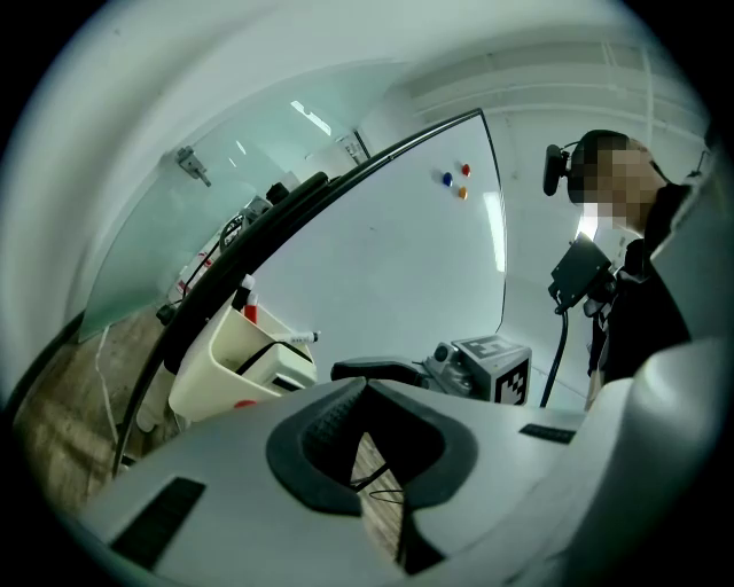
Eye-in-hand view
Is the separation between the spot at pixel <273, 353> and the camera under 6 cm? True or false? false
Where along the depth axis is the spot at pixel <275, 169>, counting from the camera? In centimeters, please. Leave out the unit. 103.2
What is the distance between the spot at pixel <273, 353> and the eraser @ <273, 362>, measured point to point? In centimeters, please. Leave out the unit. 0.9
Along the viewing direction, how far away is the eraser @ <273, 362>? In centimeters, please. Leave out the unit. 12.8
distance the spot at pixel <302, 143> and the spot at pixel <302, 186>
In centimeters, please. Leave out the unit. 141.6
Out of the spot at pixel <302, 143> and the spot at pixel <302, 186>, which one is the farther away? spot at pixel <302, 143>
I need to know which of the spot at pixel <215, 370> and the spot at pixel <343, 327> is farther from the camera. spot at pixel <343, 327>
